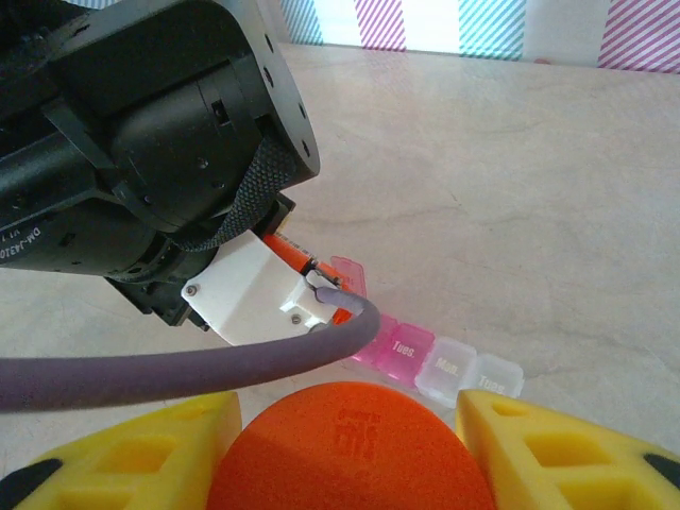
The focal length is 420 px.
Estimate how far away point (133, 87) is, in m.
0.116
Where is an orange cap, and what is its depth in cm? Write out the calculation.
Location: (338, 445)
Opposite edges: (232, 446), (463, 446)
Apparent span = 463 − 232 = 231 px
Physical span ≈ 3.9 cm
Depth = focal length × physical span ÷ apparent span = 420 × 3.9 ÷ 231 = 7.1 cm
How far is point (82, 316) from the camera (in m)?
0.423
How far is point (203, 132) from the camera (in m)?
0.121
